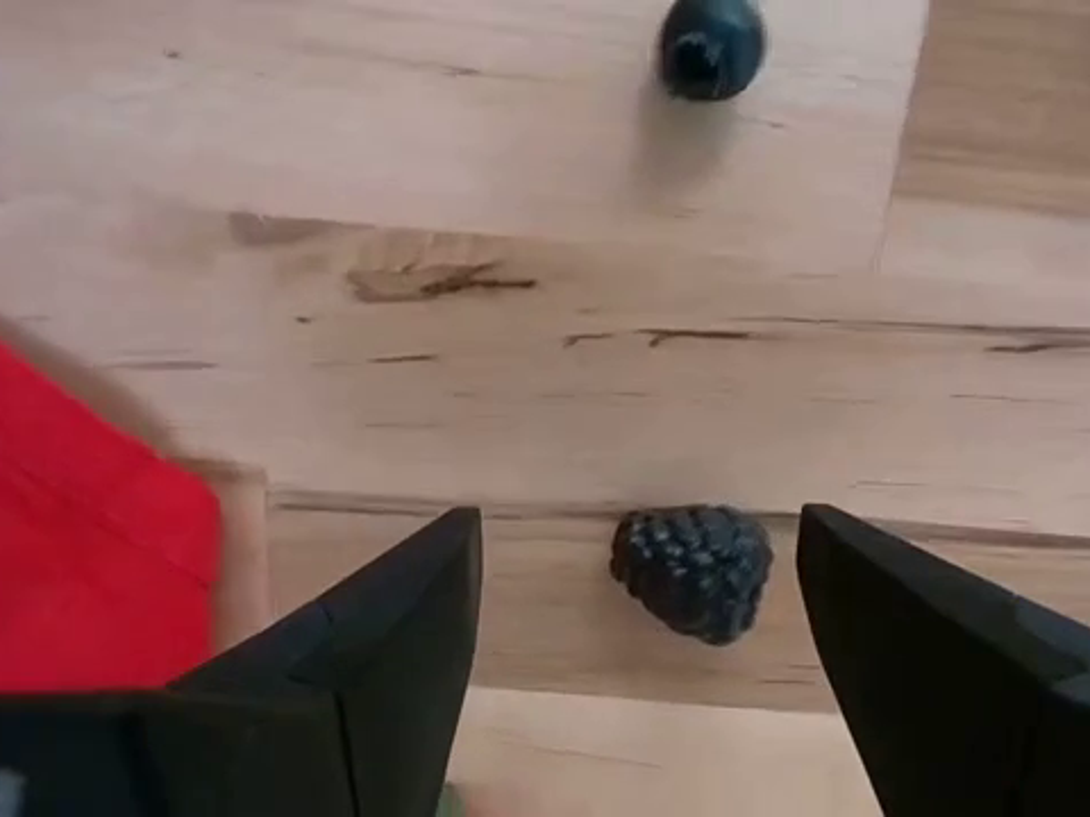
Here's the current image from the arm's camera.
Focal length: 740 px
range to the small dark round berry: 3.9 in.
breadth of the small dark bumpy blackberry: 1.0 in.
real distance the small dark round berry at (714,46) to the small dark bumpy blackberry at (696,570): 3.1 in.
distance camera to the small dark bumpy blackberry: 4.7 in.
